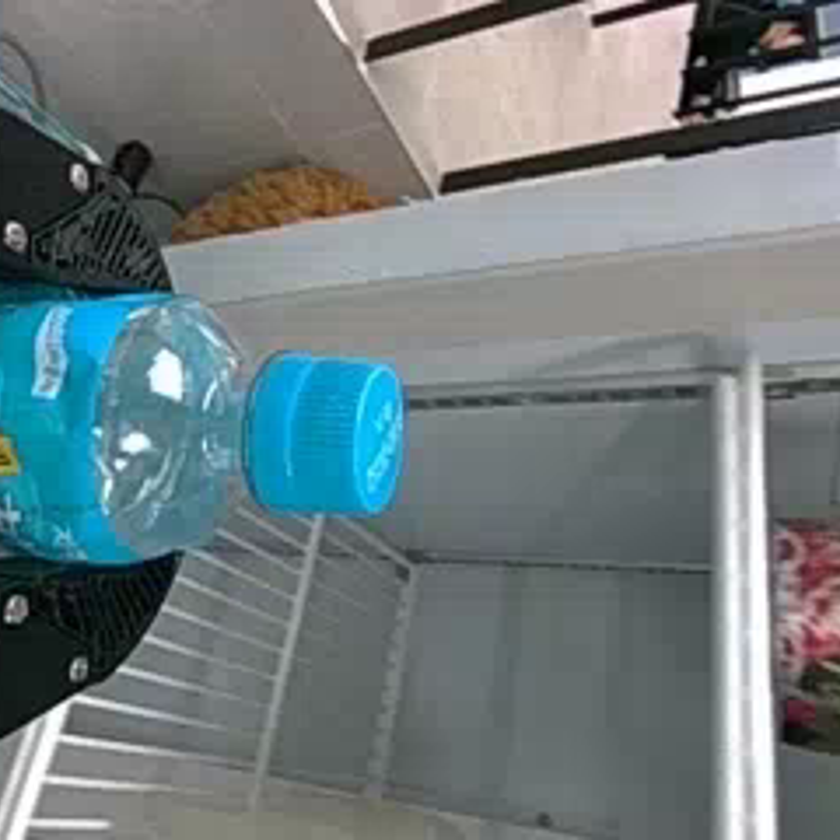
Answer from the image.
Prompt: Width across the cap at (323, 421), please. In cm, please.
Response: 3.2 cm.

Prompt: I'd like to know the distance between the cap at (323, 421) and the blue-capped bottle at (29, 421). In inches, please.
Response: 2.1 in.

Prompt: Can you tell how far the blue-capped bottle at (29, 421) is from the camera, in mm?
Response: 137 mm.

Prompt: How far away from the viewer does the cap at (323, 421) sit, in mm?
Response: 147 mm.

